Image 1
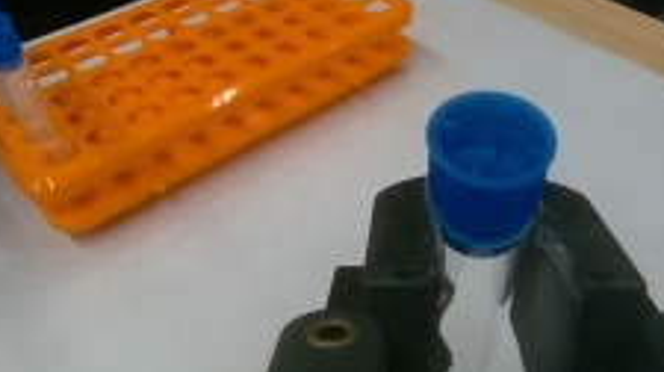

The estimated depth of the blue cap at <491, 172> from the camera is 3.2 inches.
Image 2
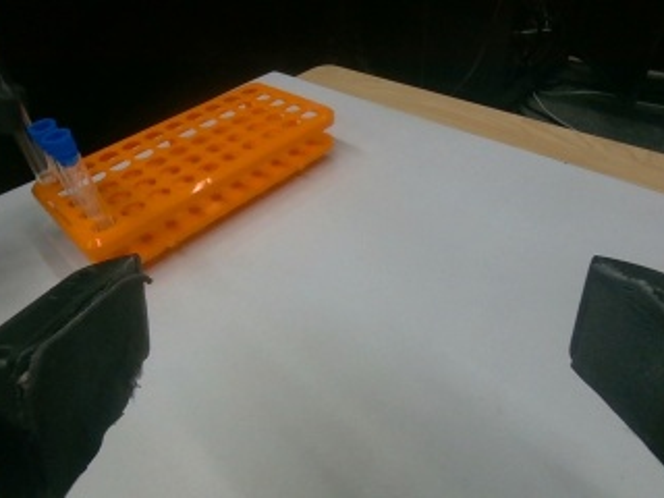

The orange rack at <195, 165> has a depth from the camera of 14.4 inches.
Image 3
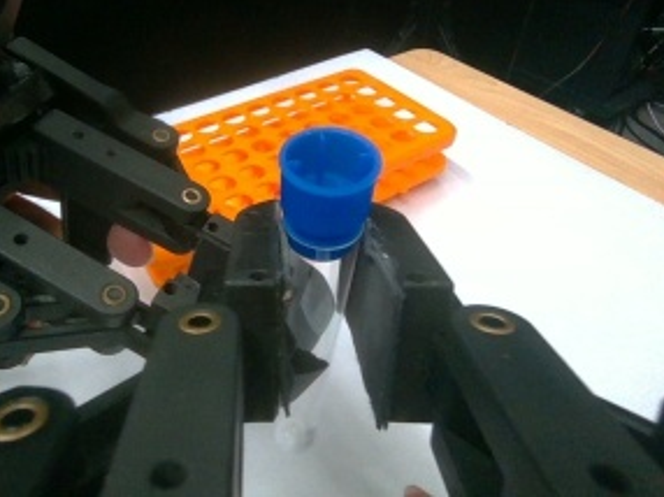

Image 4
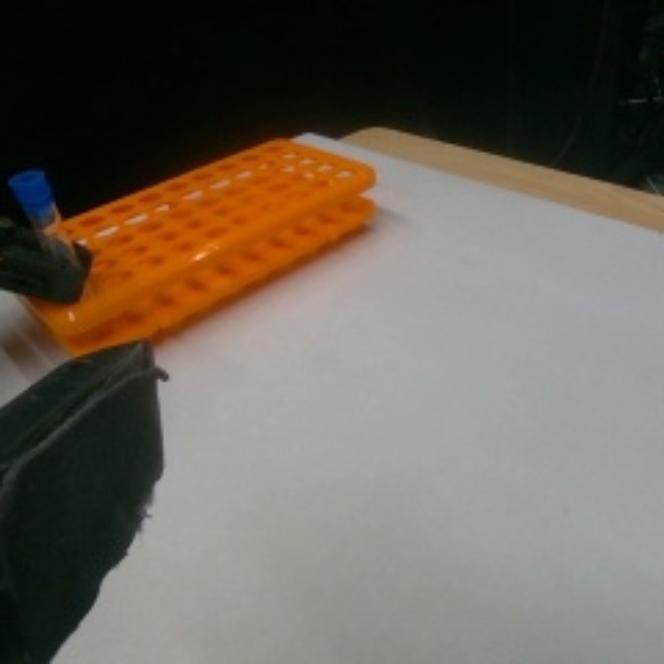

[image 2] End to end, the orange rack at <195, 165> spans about 9.4 inches.
